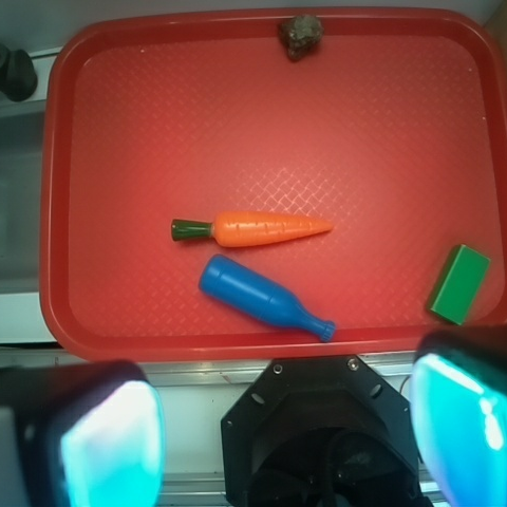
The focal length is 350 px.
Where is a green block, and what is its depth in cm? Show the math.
Location: (458, 284)
Endpoints: (443, 318), (476, 250)
Apparent size = sqrt((476 - 443)^2 + (318 - 250)^2) = 76 px
Actual size: about 6.4 cm
Distance from the camera = focal length * actual size / apparent size = 350 * 6.4 / 76 = 29.5 cm
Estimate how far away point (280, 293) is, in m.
0.279
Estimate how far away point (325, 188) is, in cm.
30.7
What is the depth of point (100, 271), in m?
0.301
